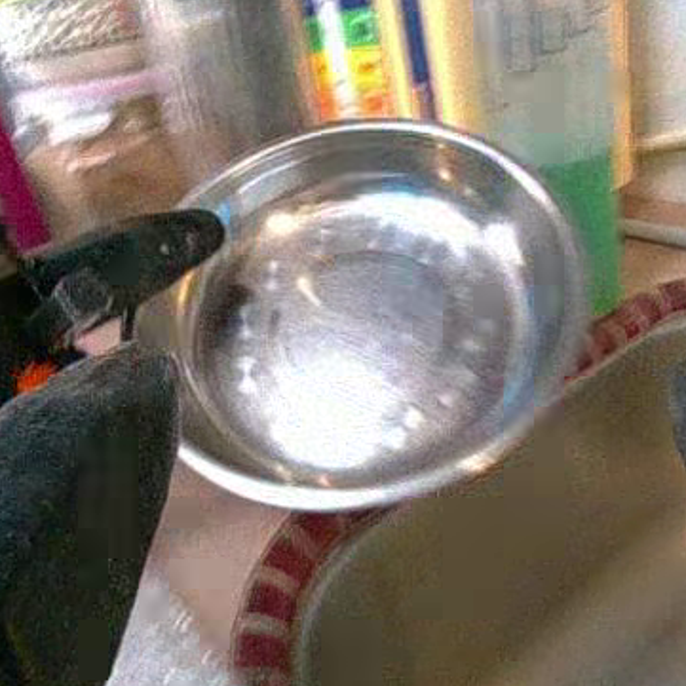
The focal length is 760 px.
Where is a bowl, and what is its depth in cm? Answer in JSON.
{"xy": [373, 325], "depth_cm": 28.0}
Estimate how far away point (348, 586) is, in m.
0.280
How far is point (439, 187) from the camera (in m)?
0.289
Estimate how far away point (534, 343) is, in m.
0.252
